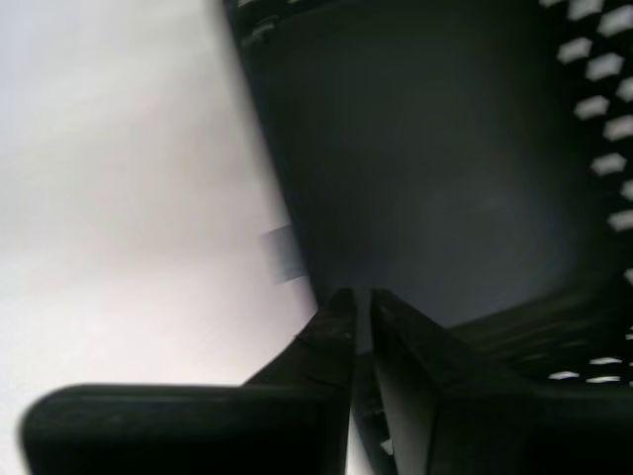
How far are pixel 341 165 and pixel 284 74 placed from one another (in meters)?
0.048

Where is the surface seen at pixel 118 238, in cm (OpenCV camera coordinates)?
(-9.3, -0.1, 17.4)

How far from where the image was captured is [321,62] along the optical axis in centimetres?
17.1

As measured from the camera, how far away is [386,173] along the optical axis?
17.2 centimetres

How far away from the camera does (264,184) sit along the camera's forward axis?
174mm

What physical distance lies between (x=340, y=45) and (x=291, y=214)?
78 mm

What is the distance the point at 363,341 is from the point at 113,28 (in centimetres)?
17.9

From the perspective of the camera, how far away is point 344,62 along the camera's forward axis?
17.1 cm

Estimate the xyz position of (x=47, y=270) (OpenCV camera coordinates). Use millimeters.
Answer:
(-124, 13, 174)

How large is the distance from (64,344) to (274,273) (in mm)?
100

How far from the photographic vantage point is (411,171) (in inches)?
6.78

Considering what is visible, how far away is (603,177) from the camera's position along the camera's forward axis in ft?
0.566

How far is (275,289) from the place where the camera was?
0.175 meters

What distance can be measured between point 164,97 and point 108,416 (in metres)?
0.169

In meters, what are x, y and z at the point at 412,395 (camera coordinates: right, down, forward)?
(0.016, 0.027, 0.069)

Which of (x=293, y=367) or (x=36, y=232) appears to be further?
(x=36, y=232)

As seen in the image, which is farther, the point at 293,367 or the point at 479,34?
the point at 479,34

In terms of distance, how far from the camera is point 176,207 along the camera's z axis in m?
0.174

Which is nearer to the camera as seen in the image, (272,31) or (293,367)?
(293,367)

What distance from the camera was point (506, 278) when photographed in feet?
0.572

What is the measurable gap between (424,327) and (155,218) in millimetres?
138
